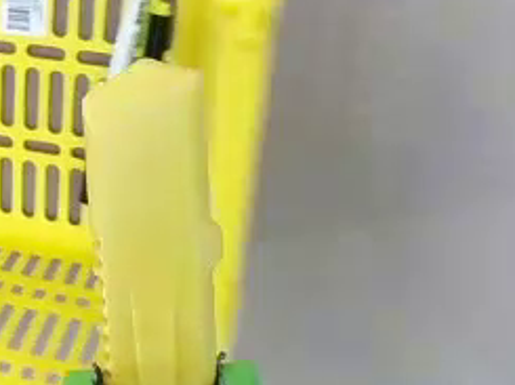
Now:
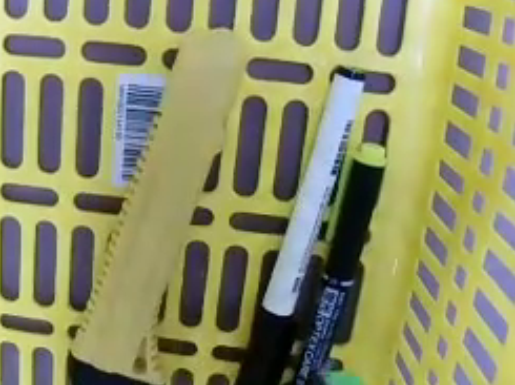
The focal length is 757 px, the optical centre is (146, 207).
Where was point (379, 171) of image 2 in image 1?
[168, 20]
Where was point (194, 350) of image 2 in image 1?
[58, 150]
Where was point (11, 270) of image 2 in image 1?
out of view
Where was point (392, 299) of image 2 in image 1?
hidden
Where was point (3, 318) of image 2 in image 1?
out of view
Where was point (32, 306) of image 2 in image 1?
out of view
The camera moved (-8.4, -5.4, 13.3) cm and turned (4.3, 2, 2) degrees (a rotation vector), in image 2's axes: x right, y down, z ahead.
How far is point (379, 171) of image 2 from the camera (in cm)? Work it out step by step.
Match in image 1: (168, 20)
Lens distortion: too large to triangulate
Depth ≈ 24.6 cm
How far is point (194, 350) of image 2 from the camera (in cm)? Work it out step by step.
Match in image 1: (58, 150)
Lens distortion: small
Corrected for the turn = (58, 150) rotated by (-4.3, -2, -2) degrees = (30, 210)
Disparity in x = 30 − 194 = -164 px
Pixels from centre = 30 − 146 = -116 px
Depth = (focal length × move right − pixels from centre × move ahead) ÷ disparity = (757 × (-8.4) − (-116) × 13.3) ÷ (-164) = (-6358.8 − (-1542.8)) ÷ (-164) = -4816 ÷ (-164) = 29.4 cm
